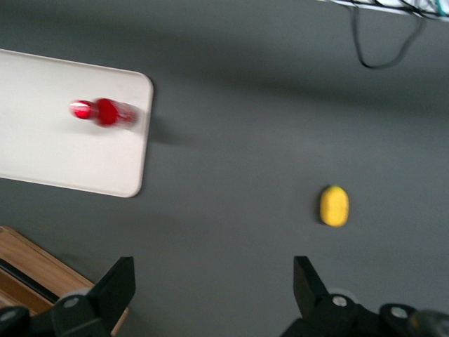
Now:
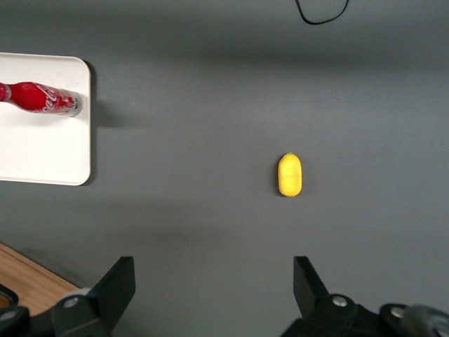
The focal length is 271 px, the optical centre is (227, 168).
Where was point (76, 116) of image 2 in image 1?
[132, 129]
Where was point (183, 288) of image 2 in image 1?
[217, 305]
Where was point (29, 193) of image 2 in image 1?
[75, 200]
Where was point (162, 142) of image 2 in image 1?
[214, 163]
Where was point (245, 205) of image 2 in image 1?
[287, 230]
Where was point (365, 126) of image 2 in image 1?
[407, 166]
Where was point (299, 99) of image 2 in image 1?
[348, 135]
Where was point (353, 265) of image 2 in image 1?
[381, 294]
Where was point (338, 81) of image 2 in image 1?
[386, 122]
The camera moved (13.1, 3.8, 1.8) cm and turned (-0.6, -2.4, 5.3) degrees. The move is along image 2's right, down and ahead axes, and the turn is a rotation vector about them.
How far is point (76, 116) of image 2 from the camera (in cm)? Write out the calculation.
In image 1: (132, 129)
Lens distortion: small
Corrected for the turn = (132, 129) rotated by (0.6, 2.4, -5.3) degrees = (141, 135)
Parallax in x = 141 − 76 = 65 px
Pixels from centre = 141 − 227 = -86 px
Depth = (focal length × move right − pixels from centre × move ahead) ÷ parallax = (271 × 13.1 − (-86) × 1.8) ÷ 65 = (3550.1 − (-154.8)) ÷ 65 = 3704.9 ÷ 65 = 57.0 cm
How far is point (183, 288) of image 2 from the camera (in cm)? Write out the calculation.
In image 1: (217, 305)
Lens distortion: small
Corrected for the turn = (217, 305) rotated by (0.6, 2.4, -5.3) degrees = (241, 301)
Parallax in x = 241 − 183 = 58 px
Pixels from centre = 241 − 227 = 14 px
Depth = (focal length × move right − pixels from centre × move ahead) ÷ parallax = (271 × 13.1 − 14 × 1.8) ÷ 58 = (3550.1 − 25.2) ÷ 58 = 3524.9 ÷ 58 = 60.8 cm
